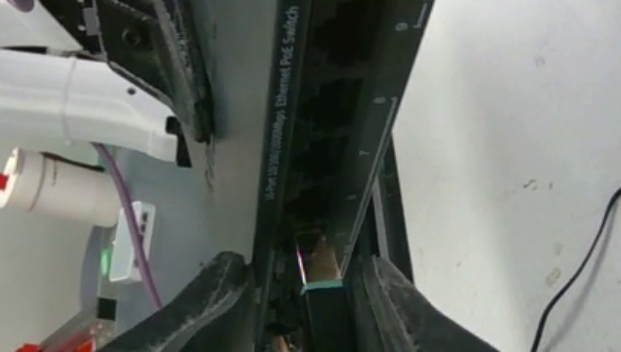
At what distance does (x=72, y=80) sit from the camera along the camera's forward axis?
1.577ft

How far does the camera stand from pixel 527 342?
0.38 meters

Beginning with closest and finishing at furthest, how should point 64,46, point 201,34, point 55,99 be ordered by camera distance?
point 201,34 → point 64,46 → point 55,99

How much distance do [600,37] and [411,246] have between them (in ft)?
0.62

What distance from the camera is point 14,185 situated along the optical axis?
0.88 metres

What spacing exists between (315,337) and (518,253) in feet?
1.00

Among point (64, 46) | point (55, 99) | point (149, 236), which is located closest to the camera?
point (64, 46)

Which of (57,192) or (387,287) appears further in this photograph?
(57,192)

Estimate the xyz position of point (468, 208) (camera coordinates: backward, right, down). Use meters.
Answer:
(-0.449, 0.107, 0.022)

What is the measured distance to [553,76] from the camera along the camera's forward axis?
1.378 ft

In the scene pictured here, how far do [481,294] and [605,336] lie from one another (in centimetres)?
8.7

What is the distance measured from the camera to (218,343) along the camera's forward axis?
9.8 centimetres

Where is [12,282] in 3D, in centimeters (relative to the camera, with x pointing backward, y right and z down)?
(-234.0, -105.7, 37.9)

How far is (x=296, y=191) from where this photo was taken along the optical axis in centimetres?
12.8

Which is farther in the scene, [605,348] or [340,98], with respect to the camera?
[605,348]

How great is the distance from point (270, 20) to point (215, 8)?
4.3cm

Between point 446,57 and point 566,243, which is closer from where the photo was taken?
point 566,243

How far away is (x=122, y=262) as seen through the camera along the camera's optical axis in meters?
0.88

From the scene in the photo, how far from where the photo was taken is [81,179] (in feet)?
3.06

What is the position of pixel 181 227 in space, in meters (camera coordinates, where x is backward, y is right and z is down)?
(-0.805, -0.156, 0.063)

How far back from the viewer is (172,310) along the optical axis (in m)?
0.10

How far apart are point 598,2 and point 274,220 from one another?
350 millimetres

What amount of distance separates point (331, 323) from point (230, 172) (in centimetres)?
4.5
